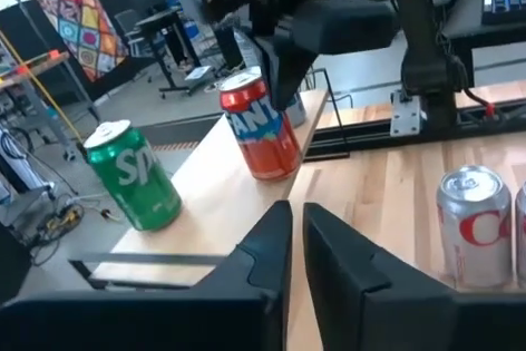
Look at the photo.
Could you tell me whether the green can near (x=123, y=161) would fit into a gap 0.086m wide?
yep
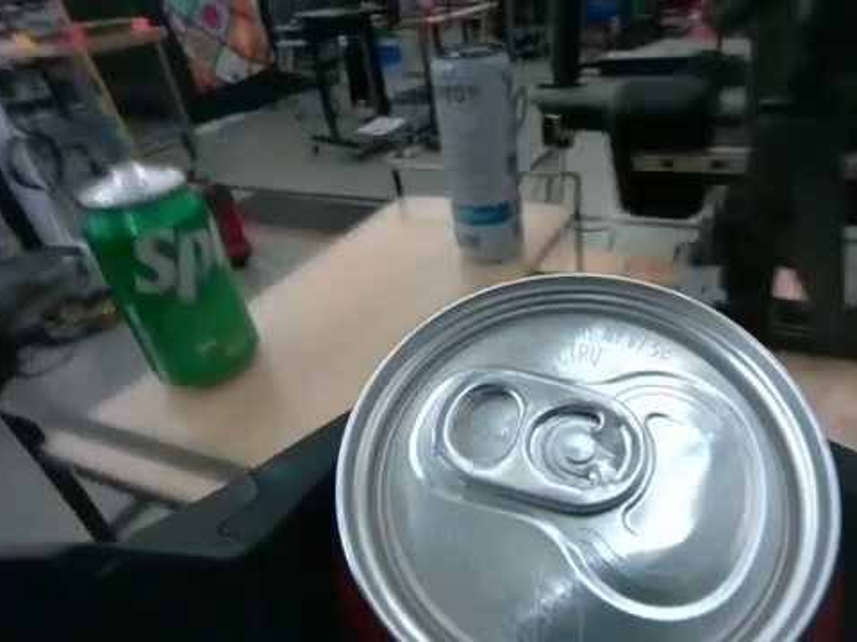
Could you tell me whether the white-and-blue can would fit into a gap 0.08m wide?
yep
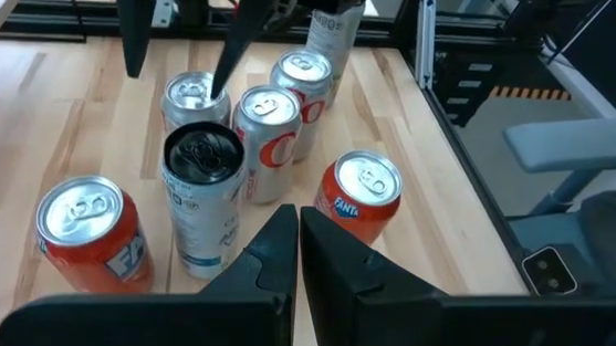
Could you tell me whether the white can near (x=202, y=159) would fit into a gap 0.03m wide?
nope
